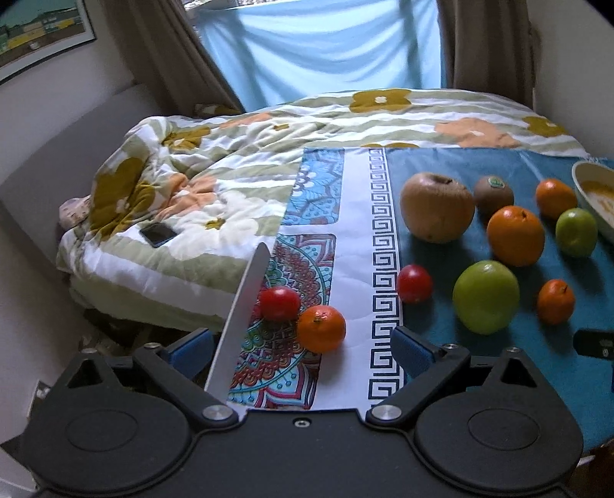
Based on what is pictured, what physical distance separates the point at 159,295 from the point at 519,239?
70.8 centimetres

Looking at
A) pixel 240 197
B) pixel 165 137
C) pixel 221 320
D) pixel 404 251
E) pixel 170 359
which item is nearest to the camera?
pixel 170 359

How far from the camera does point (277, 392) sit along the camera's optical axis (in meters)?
0.204

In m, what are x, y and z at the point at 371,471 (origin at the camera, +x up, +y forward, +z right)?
(-0.040, 0.044, 0.013)

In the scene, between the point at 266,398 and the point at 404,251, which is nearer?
the point at 266,398

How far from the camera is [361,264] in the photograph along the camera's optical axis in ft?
0.901

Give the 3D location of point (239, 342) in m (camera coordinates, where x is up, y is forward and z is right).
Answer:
(-0.063, 0.224, -0.051)

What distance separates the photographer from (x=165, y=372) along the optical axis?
0.078m

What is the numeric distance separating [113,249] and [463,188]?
0.874m

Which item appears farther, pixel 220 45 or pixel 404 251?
pixel 220 45

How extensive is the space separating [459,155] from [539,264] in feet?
0.748

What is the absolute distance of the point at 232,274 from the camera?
595mm

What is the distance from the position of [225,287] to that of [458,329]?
19.27 inches

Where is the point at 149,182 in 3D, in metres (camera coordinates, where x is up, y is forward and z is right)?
(0.284, 0.848, -0.520)

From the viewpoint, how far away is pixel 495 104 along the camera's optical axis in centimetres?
90.0

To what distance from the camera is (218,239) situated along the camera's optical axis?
2.172 ft

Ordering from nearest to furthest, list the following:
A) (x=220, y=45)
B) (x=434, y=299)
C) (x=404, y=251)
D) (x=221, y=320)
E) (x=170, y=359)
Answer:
1. (x=170, y=359)
2. (x=434, y=299)
3. (x=404, y=251)
4. (x=221, y=320)
5. (x=220, y=45)

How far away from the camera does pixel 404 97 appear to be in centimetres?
104.0

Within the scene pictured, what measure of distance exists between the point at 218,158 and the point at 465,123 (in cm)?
94.0

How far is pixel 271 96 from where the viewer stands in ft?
4.989

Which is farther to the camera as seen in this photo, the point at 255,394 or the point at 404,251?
the point at 404,251

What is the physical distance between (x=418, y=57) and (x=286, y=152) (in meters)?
1.121

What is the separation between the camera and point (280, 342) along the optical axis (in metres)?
0.235
